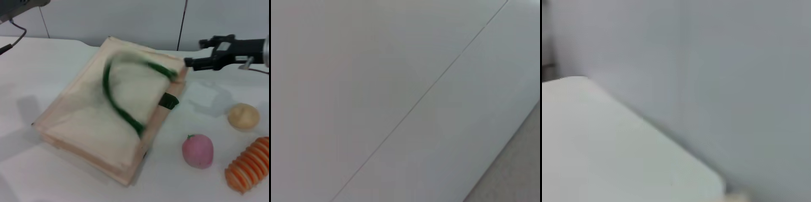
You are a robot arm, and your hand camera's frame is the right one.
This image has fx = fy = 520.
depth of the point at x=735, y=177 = 53.3 cm.
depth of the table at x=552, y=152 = 62.3 cm.
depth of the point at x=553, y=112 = 72.5 cm.
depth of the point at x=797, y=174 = 44.6 cm.
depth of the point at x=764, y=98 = 46.2 cm.
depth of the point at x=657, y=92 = 65.1 cm.
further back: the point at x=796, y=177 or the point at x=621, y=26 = The point at x=621, y=26.
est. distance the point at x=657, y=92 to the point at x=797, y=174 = 25.3 cm.
